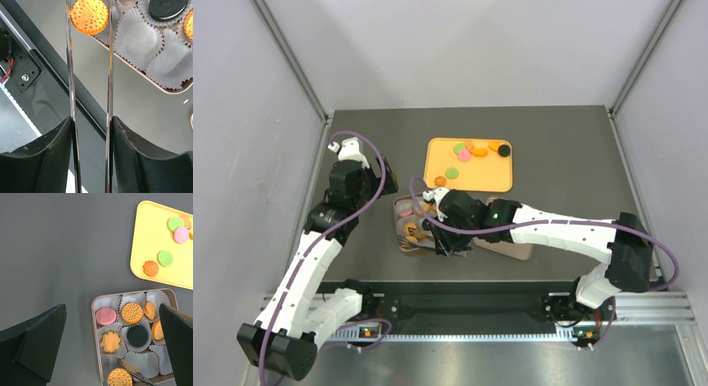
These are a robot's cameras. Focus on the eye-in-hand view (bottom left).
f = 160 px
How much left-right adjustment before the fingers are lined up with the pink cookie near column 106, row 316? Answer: left by 1.3 cm
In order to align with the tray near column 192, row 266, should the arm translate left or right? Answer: right
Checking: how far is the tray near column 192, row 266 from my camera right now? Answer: around 44.4 cm
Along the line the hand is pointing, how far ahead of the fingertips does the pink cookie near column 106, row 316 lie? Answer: around 9.1 cm
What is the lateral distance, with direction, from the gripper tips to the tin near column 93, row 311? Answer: left by 3.7 cm
